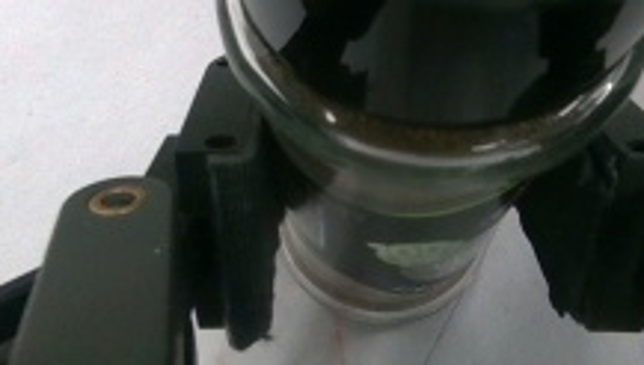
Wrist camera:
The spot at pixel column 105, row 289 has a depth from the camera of 1.7 inches.
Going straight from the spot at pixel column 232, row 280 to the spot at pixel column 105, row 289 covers 0.9 inches.
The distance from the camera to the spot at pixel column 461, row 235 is 2.8 inches.
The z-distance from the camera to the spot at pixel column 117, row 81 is 5.9 inches.
